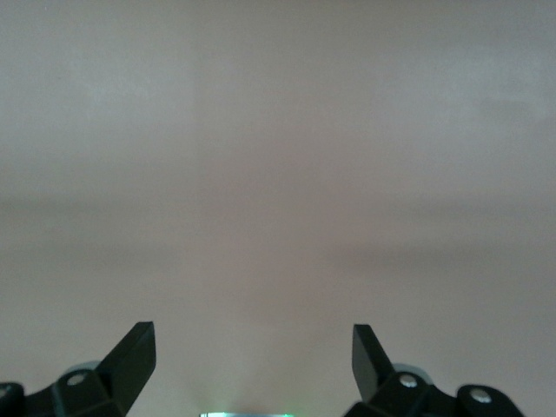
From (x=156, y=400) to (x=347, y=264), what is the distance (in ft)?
1.576

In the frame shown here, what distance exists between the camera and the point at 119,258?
2.011ft

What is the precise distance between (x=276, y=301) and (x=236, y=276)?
89mm

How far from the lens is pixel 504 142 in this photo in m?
0.554

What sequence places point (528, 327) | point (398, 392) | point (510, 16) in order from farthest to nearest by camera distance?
point (528, 327) → point (510, 16) → point (398, 392)

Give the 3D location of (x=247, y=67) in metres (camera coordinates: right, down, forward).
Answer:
(-0.053, -0.228, 0.535)

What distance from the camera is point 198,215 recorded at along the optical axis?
59.1 cm

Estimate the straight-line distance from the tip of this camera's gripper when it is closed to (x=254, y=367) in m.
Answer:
0.557

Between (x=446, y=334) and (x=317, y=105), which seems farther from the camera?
(x=446, y=334)

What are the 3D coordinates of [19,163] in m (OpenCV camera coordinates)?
(-0.451, -0.080, 0.576)

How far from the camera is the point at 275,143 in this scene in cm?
56.1

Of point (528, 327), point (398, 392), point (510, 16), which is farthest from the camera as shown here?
point (528, 327)

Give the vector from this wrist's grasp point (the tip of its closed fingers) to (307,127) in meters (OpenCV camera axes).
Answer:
(0.057, -0.196, 0.390)

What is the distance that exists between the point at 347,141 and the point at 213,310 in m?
0.394

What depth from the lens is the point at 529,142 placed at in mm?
553

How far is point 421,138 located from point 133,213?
511 millimetres

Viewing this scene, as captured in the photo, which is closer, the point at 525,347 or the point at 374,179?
the point at 374,179

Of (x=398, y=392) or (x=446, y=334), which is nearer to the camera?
(x=398, y=392)

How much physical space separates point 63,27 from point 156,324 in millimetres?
533

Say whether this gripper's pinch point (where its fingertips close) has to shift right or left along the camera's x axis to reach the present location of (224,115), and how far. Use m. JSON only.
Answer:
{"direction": "left", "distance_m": 0.081}

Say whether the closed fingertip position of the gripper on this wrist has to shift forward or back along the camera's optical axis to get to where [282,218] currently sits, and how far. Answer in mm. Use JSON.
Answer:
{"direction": "forward", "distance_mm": 426}

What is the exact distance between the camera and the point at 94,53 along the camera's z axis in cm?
53.5

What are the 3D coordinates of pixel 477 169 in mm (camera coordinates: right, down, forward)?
(334, -68, 565)

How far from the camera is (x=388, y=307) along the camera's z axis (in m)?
0.625

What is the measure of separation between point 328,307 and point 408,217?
0.220 metres

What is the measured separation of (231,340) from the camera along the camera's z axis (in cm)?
64.7

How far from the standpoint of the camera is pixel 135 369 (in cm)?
12.9
